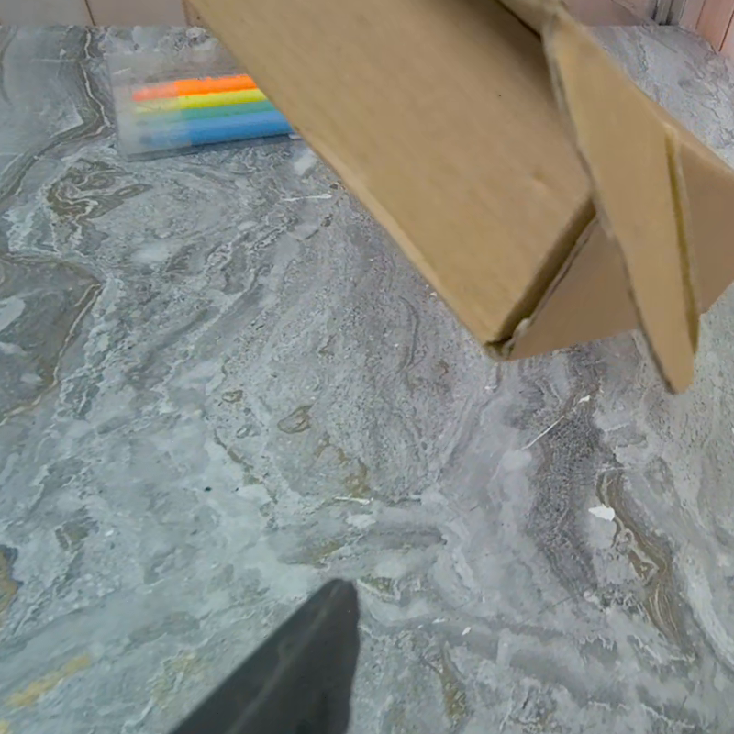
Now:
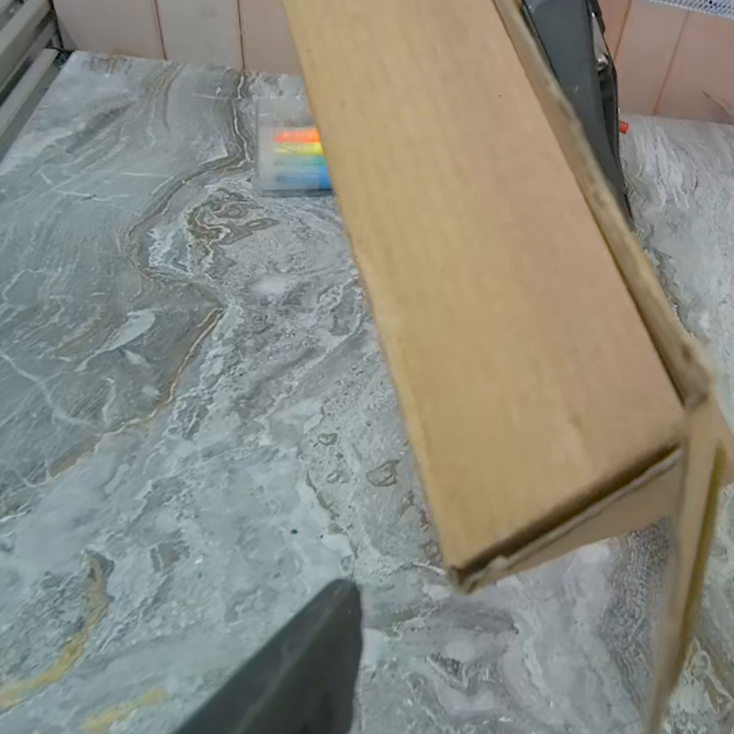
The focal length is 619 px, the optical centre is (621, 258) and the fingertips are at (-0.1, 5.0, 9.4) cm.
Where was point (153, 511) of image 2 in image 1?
[53, 494]
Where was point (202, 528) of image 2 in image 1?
[108, 502]
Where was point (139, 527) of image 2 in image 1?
[39, 511]
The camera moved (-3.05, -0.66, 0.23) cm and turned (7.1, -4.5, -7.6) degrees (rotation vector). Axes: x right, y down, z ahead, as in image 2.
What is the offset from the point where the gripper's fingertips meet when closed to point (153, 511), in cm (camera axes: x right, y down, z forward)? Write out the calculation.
Same point in image 1: (53, 494)
Lens distortion: small
Corrected for the turn = (53, 494) rotated by (-7.1, 4.5, 7.6) degrees = (83, 492)
Disparity in x = 83 - 153 = -70 px
Pixels from centre = 83 - 621 = -538 px
Depth = (focal length * move right - pixels from centre * move ahead) / disparity = (619 * (-3.05) - (-538) * 0.23) / (-70) = (-1887.95 - (-123.74)) / (-70) = -1764.21 / (-70) = 25.2 cm
Right of the camera: about -19.0 cm
Down from the camera: about 9.7 cm
From the fingertips = (right, down, depth) - fingertips = (-19.0, 9.7, 25.2) - (-0.1, 5.0, 9.4) = (-18.9, 4.7, 15.8) cm
Between the fingers? no
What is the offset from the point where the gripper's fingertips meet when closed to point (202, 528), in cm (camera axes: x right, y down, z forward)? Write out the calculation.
Same point in image 1: (108, 502)
Lens distortion: small
Corrected for the turn = (108, 502) rotated by (-7.1, 4.5, 7.6) degrees = (131, 509)
Disparity in x = 131 - 202 = -71 px
Pixels from centre = 131 - 621 = -490 px
Depth = (focal length * move right - pixels from centre * move ahead) / disparity = (619 * (-3.05) - (-490) * 0.23) / (-71) = (-1887.95 - (-112.7)) / (-71) = -1775.25 / (-71) = 25.0 cm
Right of the camera: about -16.9 cm
Down from the camera: about 10.3 cm
From the fingertips = (right, down, depth) - fingertips = (-16.9, 10.3, 25.0) - (-0.1, 5.0, 9.4) = (-16.8, 5.3, 15.6) cm
Between the fingers? no
